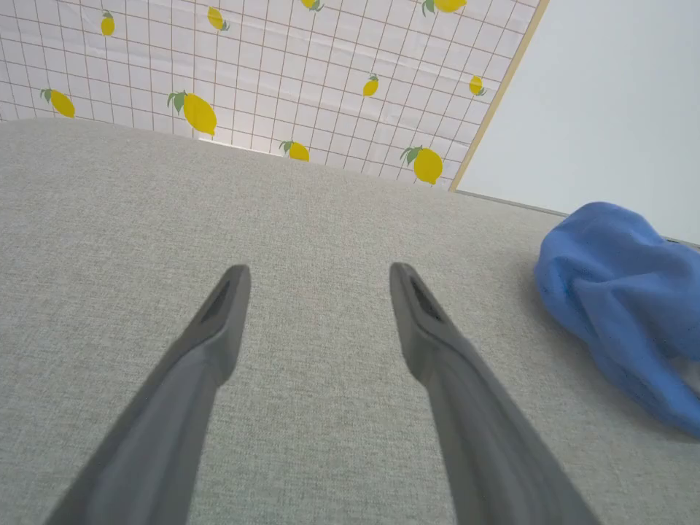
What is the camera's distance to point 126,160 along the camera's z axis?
0.967 feet

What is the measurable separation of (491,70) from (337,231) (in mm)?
678

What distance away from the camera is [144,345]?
17.2 cm

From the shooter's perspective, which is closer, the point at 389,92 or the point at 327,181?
the point at 327,181

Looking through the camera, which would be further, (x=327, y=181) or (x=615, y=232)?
(x=327, y=181)

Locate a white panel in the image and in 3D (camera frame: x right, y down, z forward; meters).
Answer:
[641,95], at (0.754, -0.433, 0.982)

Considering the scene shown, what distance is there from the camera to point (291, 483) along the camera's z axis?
0.493ft

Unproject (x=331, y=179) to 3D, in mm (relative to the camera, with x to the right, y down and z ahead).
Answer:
(-20, -88, 374)

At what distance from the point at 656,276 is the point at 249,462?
24.0 centimetres

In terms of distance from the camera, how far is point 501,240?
354 mm

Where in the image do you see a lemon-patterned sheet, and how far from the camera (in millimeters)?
[249,73], 730 millimeters

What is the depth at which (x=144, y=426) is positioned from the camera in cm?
5.8

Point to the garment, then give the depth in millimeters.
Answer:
(650,307), 211 millimeters

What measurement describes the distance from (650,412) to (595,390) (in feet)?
0.106

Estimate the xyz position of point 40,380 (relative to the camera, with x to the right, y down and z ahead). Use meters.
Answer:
(-0.140, 0.054, 0.146)

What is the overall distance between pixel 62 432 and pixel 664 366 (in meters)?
0.304

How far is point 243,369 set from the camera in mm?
179

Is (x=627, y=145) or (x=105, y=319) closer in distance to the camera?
(x=105, y=319)

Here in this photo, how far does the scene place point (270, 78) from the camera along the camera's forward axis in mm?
741

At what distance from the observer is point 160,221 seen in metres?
0.242
